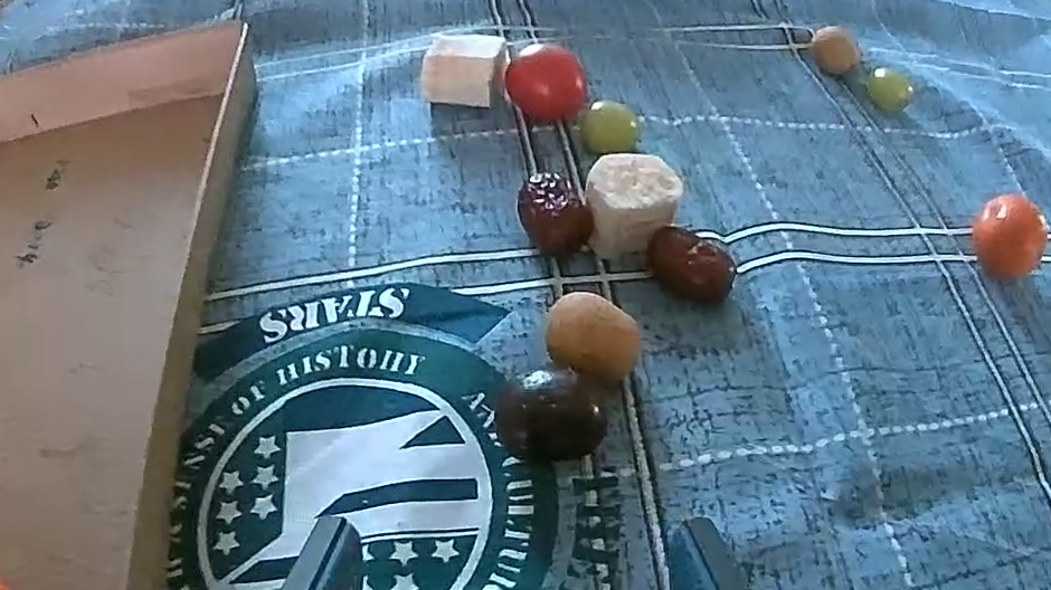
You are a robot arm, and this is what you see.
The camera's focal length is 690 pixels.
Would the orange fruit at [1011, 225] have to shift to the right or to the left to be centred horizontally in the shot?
left
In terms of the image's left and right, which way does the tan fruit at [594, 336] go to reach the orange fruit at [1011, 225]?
right
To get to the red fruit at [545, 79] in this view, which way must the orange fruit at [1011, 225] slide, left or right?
left
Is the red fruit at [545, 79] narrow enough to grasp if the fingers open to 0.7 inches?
no
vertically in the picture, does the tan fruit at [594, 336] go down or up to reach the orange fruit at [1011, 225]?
up
